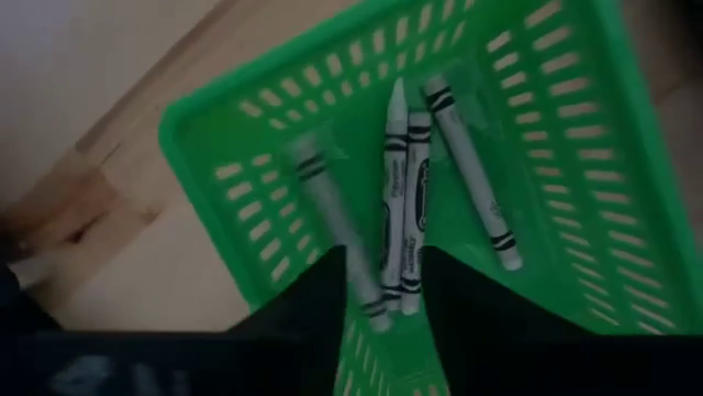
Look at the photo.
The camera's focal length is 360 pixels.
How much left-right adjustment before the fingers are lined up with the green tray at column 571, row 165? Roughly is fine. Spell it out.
Right six centimetres.
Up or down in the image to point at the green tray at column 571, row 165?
Up.
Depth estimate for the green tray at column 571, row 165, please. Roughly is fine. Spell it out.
Twelve centimetres.
